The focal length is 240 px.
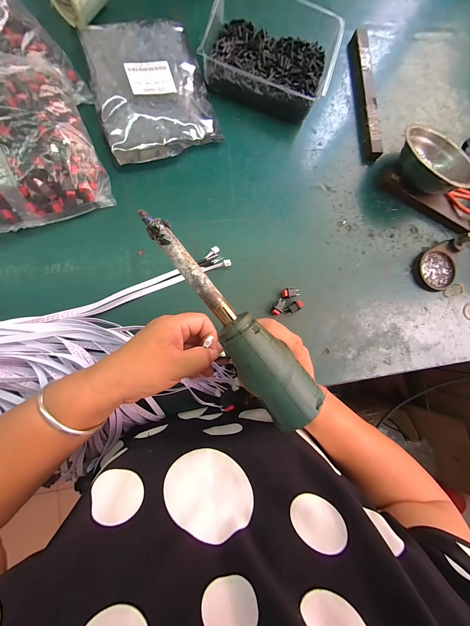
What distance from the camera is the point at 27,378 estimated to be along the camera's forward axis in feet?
0.854

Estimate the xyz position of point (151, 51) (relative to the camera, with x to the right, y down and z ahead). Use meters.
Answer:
(-0.117, -0.368, 0.344)

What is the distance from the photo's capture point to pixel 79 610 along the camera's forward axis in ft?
0.449

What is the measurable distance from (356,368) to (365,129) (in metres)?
0.381

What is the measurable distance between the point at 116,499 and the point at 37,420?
0.087 metres

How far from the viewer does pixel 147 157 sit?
1.109ft

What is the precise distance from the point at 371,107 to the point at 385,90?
2.45 inches

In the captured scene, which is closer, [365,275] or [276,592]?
[276,592]

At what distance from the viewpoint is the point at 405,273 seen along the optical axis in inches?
15.46

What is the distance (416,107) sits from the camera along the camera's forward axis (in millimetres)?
416

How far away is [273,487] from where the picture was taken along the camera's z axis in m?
0.200

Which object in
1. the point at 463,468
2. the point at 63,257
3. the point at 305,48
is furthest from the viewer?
the point at 463,468

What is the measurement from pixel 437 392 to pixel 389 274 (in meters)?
0.651

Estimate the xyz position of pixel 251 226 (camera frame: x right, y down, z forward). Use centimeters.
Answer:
(2.5, -12.9, 36.3)

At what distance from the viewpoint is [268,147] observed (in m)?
0.376

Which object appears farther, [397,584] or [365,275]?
[365,275]

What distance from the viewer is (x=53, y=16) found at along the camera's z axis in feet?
1.134

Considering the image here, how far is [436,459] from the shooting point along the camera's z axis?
2.639 ft

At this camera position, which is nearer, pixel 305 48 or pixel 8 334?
pixel 8 334

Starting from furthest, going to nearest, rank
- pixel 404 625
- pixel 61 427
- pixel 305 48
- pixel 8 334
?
pixel 305 48 > pixel 8 334 > pixel 61 427 > pixel 404 625

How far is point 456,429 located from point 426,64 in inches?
35.54

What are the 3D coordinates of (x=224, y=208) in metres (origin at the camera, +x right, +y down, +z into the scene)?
(-0.016, -0.154, 0.360)

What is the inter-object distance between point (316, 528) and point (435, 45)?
2.487 ft
